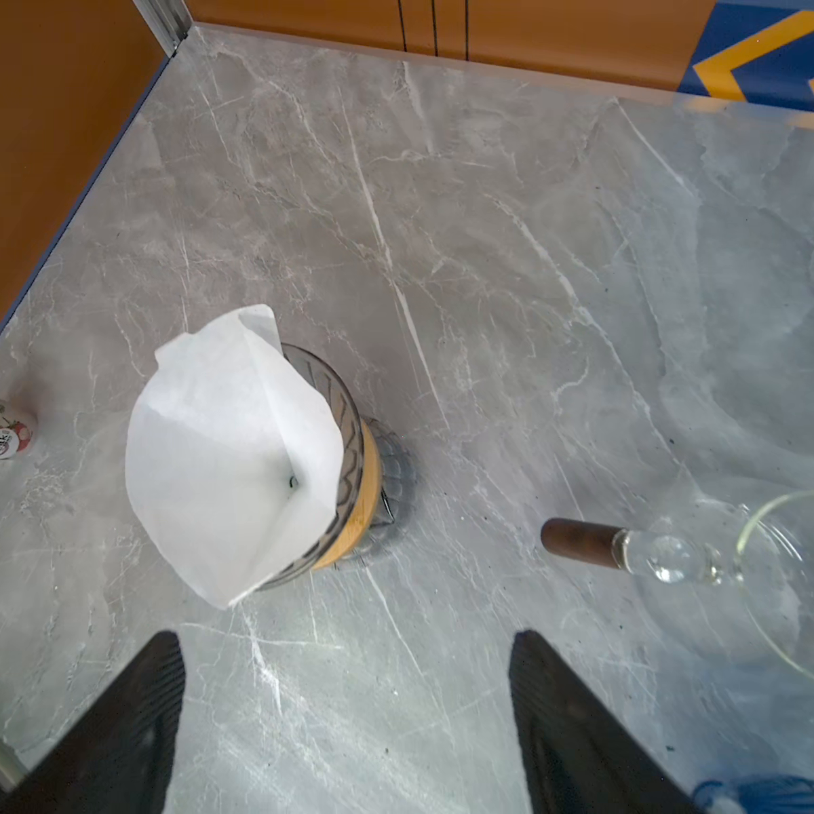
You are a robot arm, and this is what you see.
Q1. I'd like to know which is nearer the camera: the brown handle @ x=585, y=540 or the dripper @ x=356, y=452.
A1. It's the dripper.

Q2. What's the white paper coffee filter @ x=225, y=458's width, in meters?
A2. 0.091m wide.

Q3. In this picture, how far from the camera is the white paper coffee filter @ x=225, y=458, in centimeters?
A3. Estimated at 23.4cm.

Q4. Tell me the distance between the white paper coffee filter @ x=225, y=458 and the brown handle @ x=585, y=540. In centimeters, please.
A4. Straight line: 20.1cm.

